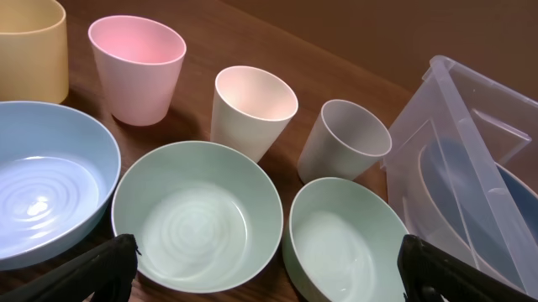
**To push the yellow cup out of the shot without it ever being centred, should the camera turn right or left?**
right

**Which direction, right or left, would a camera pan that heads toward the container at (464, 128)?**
right

